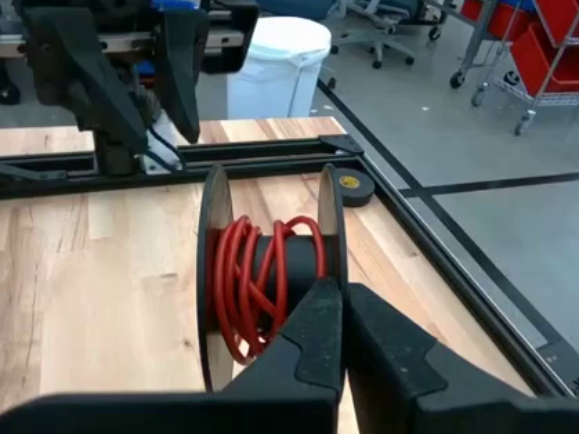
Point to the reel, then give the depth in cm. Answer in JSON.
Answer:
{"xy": [268, 285], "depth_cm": 12.4}

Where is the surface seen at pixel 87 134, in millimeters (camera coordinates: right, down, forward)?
(-316, -129, 707)

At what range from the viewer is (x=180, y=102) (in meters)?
0.248

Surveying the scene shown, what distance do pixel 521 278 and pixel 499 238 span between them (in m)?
0.240

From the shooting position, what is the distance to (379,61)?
11.376 feet

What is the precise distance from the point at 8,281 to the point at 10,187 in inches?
5.93

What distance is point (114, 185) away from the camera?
0.610m

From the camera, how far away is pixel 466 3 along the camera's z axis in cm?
337.8

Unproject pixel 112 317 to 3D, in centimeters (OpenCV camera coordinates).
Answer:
(-17.8, 10.1, 45.3)

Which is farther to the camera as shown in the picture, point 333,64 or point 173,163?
point 333,64

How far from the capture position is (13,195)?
0.569 meters

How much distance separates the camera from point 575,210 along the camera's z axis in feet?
7.287

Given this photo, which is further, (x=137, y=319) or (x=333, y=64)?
(x=333, y=64)

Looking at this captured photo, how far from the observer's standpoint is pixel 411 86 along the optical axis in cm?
325.5

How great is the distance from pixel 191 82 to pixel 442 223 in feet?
6.215

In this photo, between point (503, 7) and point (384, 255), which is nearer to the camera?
point (384, 255)

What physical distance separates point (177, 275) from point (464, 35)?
4702 mm

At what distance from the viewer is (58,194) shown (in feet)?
1.928
